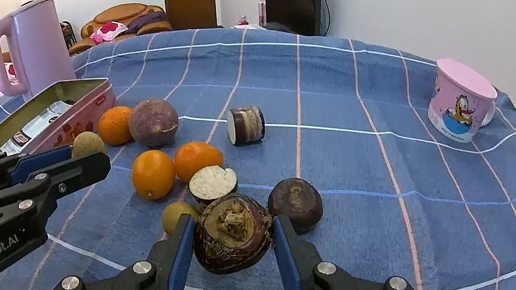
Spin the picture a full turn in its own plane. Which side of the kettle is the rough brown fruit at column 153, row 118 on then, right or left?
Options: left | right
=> right
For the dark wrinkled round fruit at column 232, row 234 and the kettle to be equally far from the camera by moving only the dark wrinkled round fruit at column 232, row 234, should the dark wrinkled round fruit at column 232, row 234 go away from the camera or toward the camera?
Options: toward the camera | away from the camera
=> away from the camera
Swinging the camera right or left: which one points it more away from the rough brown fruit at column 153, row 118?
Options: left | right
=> right
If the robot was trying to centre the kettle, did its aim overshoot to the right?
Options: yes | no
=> yes
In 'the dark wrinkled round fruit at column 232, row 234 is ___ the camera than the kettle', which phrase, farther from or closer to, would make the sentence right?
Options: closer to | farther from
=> closer to
